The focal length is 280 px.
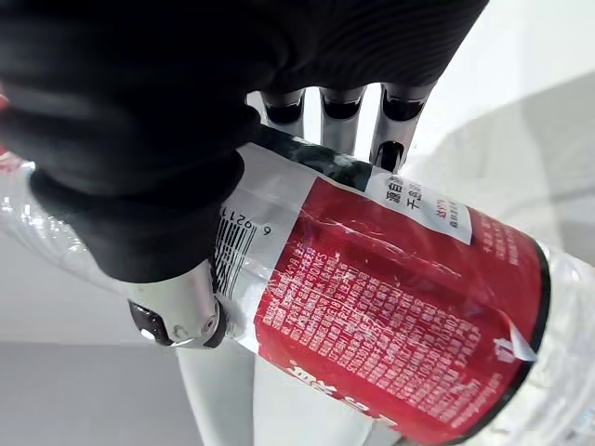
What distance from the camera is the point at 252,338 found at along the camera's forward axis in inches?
3.18

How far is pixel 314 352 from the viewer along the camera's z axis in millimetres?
74

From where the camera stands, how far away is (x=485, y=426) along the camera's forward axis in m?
0.068

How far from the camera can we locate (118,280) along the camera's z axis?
0.062 meters

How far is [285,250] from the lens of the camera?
0.232 ft

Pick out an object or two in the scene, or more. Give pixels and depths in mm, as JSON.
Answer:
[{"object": "label", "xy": [390, 307], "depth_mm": 67}]

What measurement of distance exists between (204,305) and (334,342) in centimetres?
3.5

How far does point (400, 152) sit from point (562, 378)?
92 millimetres

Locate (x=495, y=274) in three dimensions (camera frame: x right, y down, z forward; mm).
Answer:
(52, 11, 70)

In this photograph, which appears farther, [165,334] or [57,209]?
[165,334]

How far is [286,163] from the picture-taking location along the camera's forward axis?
83mm

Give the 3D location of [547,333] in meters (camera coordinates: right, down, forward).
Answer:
(0.061, 0.024, 0.065)

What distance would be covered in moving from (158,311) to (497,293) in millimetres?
82

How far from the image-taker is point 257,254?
72 mm

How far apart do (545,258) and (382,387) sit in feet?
0.183

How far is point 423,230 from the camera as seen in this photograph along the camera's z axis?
7.4 centimetres

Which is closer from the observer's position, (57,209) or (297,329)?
(57,209)
